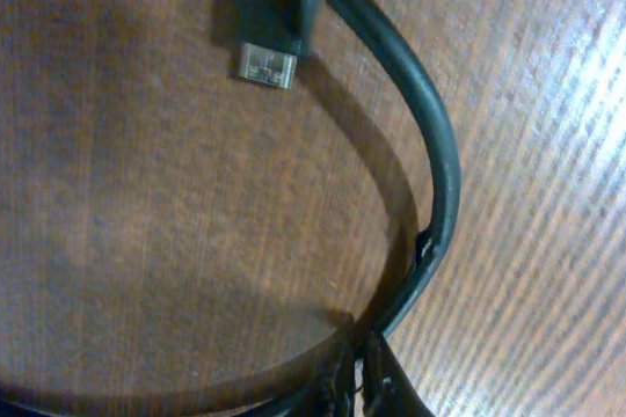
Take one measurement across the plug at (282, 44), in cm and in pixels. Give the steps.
Physical size ≈ 1.5 cm
Endpoints: (241, 44), (310, 44)
Apparent size = 310 − 241 = 69 px
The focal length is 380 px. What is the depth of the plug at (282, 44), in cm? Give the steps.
Distance from the camera = focal length × physical size ÷ apparent size = 380 × 1.5 ÷ 69 = 8.3 cm
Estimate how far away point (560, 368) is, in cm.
10.8
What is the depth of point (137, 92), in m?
0.08
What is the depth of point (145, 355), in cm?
10.6
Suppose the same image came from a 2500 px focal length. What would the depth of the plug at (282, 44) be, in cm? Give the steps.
Distance from the camera = focal length × physical size ÷ apparent size = 2500 × 1.5 ÷ 69 = 54.3 cm
